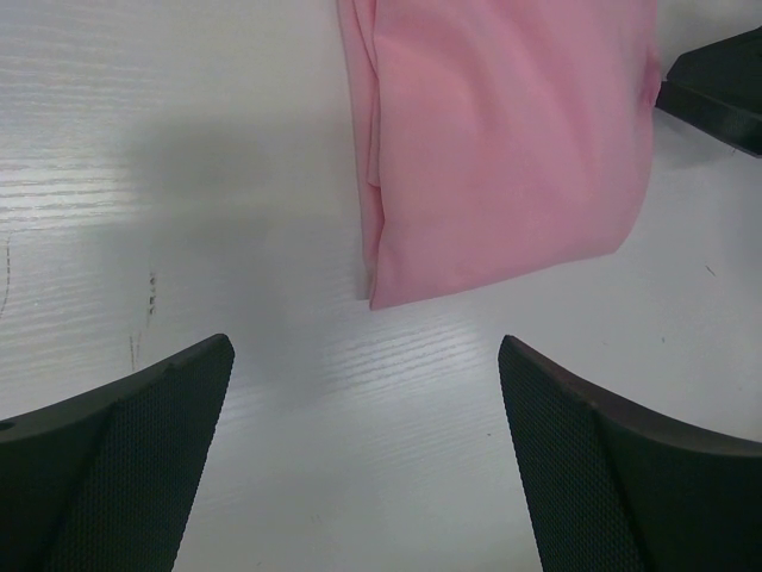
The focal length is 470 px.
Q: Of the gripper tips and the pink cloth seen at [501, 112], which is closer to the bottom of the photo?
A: the gripper tips
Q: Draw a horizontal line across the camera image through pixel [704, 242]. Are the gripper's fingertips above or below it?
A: below
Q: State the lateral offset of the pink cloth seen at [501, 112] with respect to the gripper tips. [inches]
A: 2.6 in to the right
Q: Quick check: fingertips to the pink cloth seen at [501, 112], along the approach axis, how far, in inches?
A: 5.6 in
